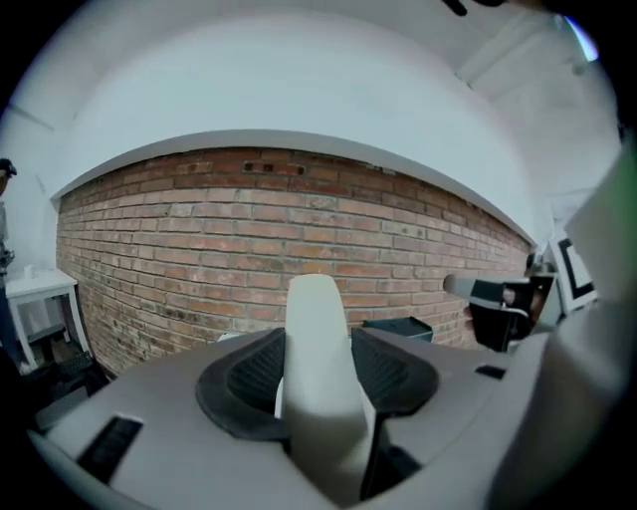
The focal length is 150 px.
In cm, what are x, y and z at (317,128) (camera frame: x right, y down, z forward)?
(-0.5, -37.9, 37.4)

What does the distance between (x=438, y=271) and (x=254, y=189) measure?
2.917ft

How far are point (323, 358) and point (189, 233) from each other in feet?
2.08

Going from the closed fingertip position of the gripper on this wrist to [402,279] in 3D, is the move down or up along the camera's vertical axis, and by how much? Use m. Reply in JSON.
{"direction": "down", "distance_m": 0.051}

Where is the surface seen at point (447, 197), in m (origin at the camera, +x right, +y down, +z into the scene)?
(0.681, -0.304, 0.625)

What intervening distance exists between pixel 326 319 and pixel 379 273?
1.722 ft

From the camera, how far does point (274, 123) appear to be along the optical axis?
35.5 cm

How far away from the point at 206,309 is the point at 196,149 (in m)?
0.65

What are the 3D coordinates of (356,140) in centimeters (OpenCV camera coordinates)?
(11.8, -35.5, 39.5)

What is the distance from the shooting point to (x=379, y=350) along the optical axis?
66mm

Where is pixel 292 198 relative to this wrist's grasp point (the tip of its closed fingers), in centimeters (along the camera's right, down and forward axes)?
(-10.3, -25.6, 40.5)

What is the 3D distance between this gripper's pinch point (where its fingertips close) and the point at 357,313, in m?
0.51

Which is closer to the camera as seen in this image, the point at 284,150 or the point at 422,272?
the point at 284,150

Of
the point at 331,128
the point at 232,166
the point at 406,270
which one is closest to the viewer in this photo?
the point at 331,128

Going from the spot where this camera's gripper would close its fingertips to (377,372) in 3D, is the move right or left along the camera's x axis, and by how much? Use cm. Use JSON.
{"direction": "right", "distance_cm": 2.4}

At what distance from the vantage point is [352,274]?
55.5 centimetres

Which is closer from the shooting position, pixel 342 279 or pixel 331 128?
pixel 331 128

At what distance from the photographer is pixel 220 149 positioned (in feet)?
1.52

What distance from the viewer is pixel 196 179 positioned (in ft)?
1.50

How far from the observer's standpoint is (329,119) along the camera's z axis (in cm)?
37.8

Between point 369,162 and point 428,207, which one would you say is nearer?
point 369,162

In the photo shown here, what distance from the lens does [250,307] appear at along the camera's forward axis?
0.50 meters

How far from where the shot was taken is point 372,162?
499 millimetres

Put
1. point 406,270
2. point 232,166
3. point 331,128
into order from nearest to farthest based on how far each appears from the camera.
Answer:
point 331,128 → point 232,166 → point 406,270

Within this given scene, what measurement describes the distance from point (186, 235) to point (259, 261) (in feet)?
1.02

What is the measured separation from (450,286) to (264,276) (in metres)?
0.51

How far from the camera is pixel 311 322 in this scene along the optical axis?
0.10 m
